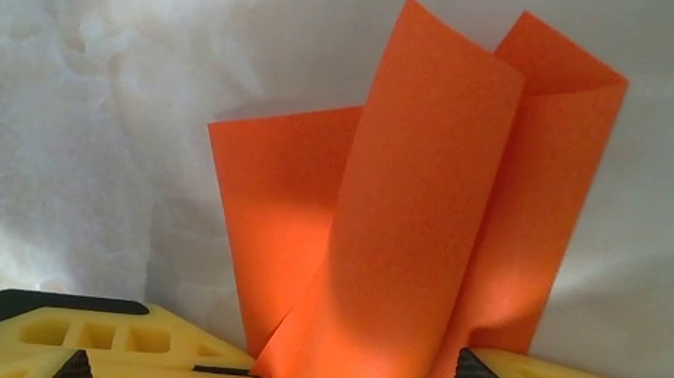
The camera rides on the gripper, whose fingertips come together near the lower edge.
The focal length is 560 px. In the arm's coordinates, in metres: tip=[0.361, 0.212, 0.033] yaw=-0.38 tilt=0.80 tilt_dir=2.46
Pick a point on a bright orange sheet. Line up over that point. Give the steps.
Bright orange sheet: at (358, 217)
Where the gripper would land: (320, 348)
Gap right in the image ≈ 0.007 m
Gap up in the image ≈ 0.026 m
Image right, in the arm's axes = (cos(yaw), sin(yaw)) = (cos(-0.38), sin(-0.38)) = (0.929, -0.371)
Image up, in the arm's axes = (-sin(yaw), cos(yaw)) = (0.371, 0.929)
Move = gap right · image right + gap up · image up = 0.007 · (0.929, -0.371) + 0.026 · (0.371, 0.929) = (0.016, 0.022) m
Goal = tip + move = (0.361, 0.212) + (0.016, 0.022) = (0.377, 0.234) m
Length of the move = √(0.016² + 0.022²) = 0.027 m
Lined up before moving (within 0.02 m)? 0.027 ≥ 0.02, so no
